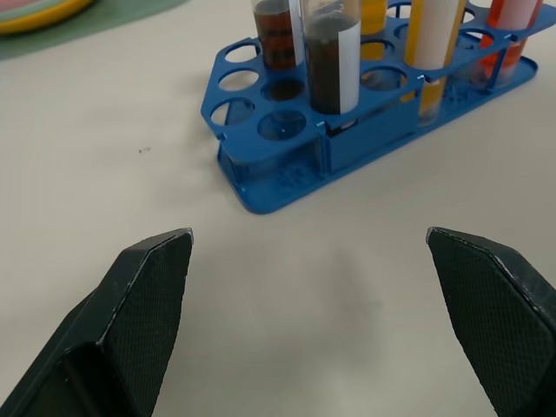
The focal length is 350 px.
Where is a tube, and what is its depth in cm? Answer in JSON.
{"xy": [331, 21], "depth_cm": 15.8}
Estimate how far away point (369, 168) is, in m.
0.222
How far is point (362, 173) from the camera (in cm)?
22.0
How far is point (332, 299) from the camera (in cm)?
16.5
